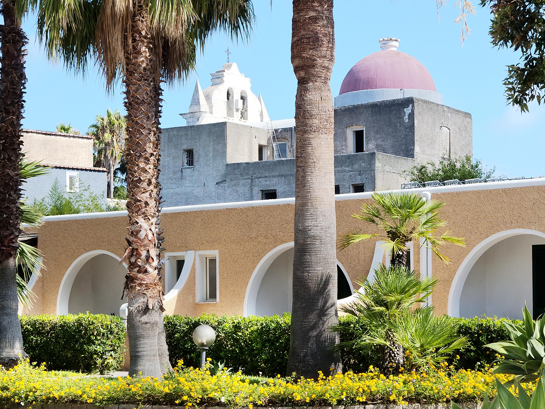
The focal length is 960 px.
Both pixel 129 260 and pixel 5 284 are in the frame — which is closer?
pixel 129 260

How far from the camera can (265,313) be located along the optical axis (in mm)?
23329

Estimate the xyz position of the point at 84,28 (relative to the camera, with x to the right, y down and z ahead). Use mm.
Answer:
(-3419, -3193, 17794)

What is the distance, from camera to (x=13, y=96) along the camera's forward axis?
18.5 metres

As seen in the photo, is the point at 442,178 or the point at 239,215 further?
the point at 442,178

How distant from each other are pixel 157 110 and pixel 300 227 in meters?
3.63

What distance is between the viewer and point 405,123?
45.4m

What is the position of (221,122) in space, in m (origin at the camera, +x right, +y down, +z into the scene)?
(-2.55, -4.05, 48.19)

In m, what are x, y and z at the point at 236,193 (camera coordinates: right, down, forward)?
(-1.77, -0.54, 46.89)

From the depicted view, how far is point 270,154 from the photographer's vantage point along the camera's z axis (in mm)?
51611

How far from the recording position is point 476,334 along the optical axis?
16.0m

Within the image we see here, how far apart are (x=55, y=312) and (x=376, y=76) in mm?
27889

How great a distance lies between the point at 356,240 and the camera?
17268 millimetres

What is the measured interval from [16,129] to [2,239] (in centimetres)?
213

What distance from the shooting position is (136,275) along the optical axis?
1530 centimetres

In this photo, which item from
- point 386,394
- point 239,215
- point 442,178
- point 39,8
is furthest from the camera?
point 442,178

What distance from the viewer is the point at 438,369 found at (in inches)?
590

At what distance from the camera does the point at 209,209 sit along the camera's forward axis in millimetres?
22503

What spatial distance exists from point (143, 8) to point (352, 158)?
1057 inches

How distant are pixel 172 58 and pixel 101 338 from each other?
6.33 m

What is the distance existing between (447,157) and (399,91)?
4121 millimetres

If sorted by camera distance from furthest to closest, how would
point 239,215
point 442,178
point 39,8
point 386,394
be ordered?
point 442,178 → point 239,215 → point 39,8 → point 386,394
